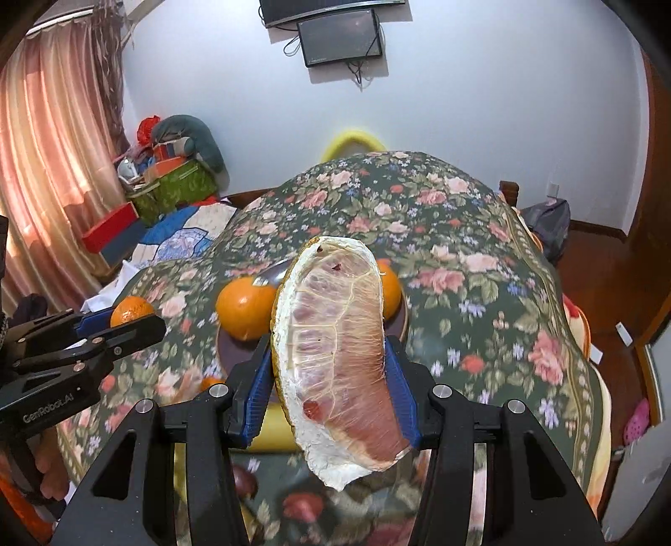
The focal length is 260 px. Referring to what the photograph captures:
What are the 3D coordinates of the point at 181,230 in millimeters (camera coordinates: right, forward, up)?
(-581, 902, 190)

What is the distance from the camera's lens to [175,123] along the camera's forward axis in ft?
3.963

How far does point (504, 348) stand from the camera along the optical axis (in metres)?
0.199

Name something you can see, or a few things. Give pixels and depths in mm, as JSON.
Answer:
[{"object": "plate", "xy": [227, 349], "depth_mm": 242}, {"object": "large pomelo wedge", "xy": [336, 357], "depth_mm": 102}]

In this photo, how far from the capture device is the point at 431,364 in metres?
0.199

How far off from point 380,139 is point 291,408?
4.666 ft

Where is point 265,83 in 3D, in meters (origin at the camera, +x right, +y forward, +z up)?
(-0.349, 1.123, 1.092)

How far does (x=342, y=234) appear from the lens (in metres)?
0.456

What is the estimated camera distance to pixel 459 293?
25.0 centimetres

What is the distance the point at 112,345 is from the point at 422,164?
62.7 cm

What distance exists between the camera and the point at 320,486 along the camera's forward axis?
136 mm

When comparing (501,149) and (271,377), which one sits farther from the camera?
(501,149)

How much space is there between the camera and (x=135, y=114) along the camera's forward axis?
132.2cm

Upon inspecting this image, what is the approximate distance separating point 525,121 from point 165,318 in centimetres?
166.0

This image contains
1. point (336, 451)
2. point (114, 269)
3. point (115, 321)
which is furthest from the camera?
point (114, 269)

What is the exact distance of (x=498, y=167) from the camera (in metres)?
1.129

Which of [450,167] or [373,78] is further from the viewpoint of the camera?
[373,78]

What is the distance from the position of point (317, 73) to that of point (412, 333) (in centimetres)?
139.7
